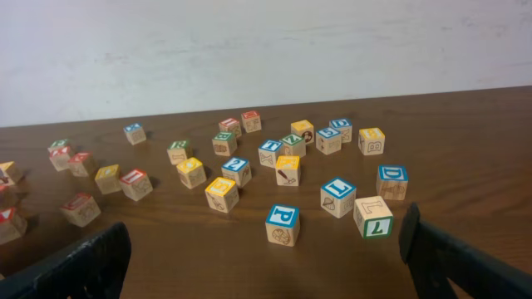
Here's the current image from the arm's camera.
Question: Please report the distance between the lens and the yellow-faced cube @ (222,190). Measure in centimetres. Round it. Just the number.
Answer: 34

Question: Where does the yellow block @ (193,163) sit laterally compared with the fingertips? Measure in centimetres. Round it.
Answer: left 10

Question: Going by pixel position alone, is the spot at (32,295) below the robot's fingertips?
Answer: yes

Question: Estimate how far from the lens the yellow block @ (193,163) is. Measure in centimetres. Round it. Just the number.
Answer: 40

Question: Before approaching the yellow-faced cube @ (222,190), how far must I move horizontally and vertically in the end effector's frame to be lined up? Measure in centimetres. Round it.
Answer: left 5, down 12

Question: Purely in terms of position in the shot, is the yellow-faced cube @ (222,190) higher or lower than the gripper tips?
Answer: higher

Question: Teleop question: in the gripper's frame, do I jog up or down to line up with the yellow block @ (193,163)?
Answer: down

